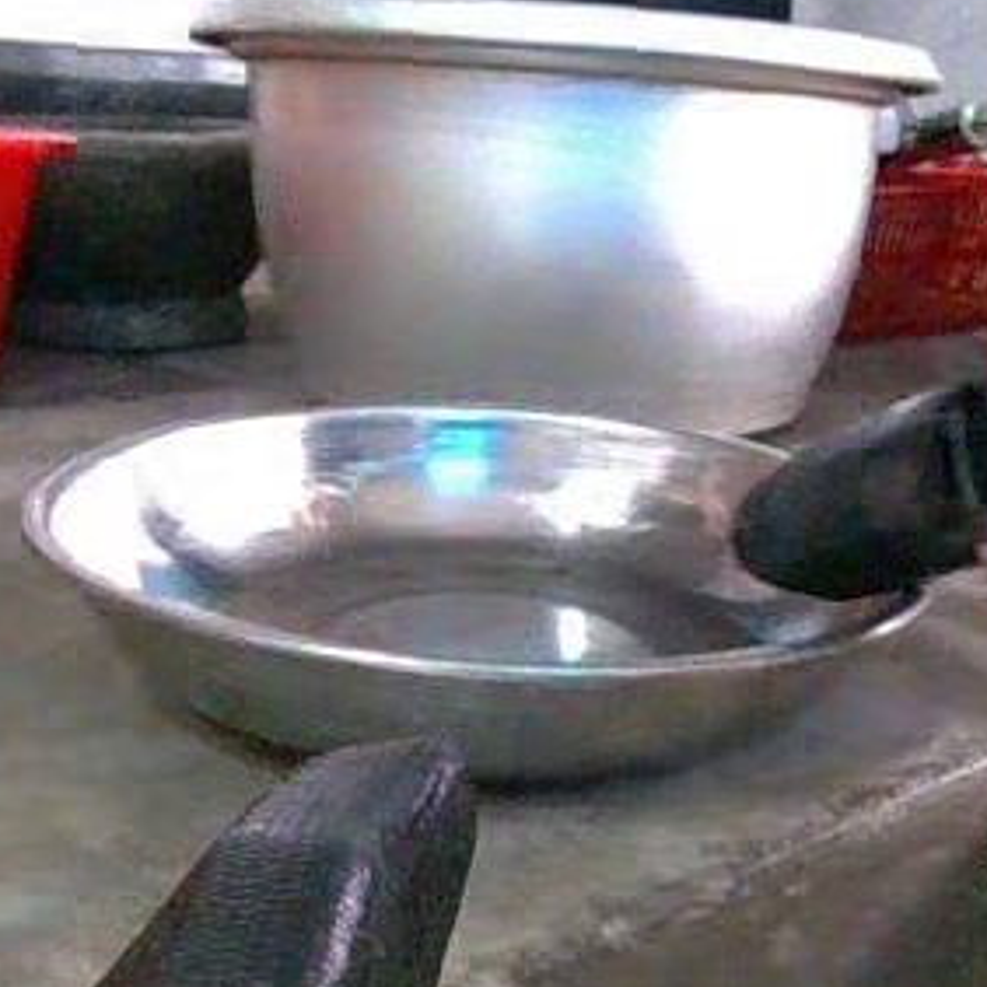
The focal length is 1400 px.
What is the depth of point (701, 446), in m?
0.32
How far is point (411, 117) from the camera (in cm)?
39.1
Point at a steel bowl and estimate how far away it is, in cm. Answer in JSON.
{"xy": [533, 201], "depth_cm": 39.7}
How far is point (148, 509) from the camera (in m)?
0.27
